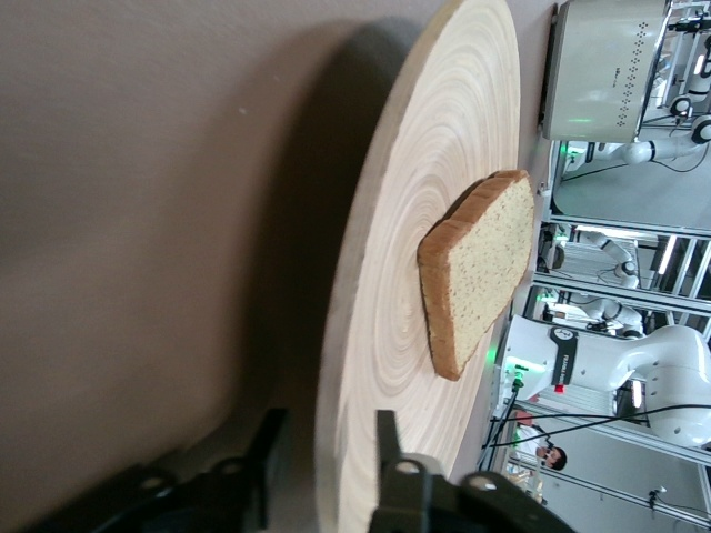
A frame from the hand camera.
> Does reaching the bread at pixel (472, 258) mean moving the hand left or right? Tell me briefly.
Right, judging by the image.
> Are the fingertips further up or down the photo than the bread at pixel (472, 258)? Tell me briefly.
The fingertips are further down in the photo.
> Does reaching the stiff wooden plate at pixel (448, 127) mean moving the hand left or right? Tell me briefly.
Right, judging by the image.
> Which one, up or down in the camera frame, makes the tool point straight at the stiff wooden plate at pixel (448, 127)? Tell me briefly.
Should be up.
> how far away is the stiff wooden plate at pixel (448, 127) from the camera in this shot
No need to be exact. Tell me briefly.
I'd estimate 23 cm.
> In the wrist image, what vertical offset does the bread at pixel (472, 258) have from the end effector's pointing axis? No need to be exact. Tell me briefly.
Shift 6 cm up to line up.
